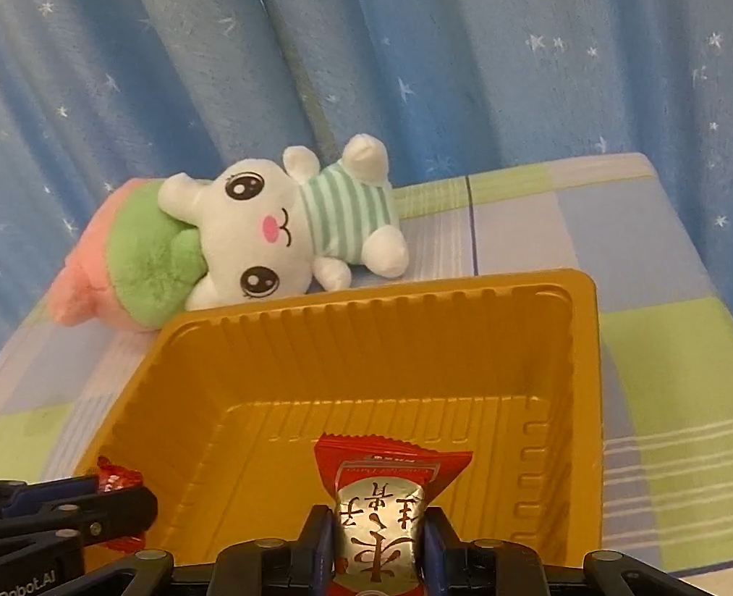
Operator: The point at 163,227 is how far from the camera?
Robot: Estimated at 42.8 cm.
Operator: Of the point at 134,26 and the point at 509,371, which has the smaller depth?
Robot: The point at 509,371 is in front.
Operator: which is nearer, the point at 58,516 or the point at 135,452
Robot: The point at 58,516 is the nearer one.
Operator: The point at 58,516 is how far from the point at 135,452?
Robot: approx 16.3 cm
